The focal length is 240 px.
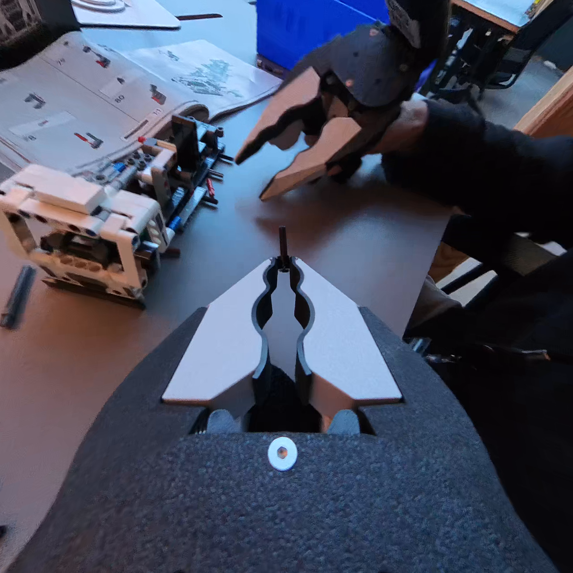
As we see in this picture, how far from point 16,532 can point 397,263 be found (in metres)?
0.304

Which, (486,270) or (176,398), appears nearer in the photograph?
(176,398)

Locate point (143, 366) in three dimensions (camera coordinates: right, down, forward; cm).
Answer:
(-4.3, 2.4, 7.2)

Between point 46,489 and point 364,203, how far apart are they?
334 mm

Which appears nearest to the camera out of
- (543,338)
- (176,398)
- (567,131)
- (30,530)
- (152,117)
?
(176,398)

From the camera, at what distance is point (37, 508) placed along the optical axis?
112mm

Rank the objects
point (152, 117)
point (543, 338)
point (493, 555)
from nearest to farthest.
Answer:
point (493, 555) → point (543, 338) → point (152, 117)

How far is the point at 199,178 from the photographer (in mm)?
235

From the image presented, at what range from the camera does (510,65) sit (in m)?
2.224

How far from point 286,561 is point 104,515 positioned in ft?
0.104

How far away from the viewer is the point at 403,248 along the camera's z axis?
0.856ft

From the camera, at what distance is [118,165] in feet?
0.487

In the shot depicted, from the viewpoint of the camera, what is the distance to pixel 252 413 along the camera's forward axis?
15.0 centimetres

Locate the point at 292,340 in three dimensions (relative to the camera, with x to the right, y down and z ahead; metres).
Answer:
(0.004, 0.040, 0.181)

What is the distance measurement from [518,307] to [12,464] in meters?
0.402

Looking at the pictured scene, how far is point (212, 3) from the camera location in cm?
53.4

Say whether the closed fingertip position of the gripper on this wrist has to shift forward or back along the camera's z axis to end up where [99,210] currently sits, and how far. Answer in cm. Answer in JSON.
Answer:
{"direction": "back", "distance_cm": 2.4}

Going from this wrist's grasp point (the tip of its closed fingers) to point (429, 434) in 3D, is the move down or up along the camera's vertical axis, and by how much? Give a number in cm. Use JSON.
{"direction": "down", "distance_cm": 4.9}

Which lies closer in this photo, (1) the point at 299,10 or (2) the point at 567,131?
(1) the point at 299,10

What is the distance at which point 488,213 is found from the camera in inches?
12.34

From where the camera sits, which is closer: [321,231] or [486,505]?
[486,505]

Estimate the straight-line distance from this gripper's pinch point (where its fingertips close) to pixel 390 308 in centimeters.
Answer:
11.8

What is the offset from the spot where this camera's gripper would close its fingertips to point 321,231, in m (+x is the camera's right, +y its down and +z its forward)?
(0.036, -0.042, 0.094)

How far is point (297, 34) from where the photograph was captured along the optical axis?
39.1 centimetres

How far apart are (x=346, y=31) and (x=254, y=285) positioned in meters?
0.460

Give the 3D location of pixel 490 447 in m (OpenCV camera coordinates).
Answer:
(0.161, 0.127, 0.190)

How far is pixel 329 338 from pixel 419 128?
288 mm
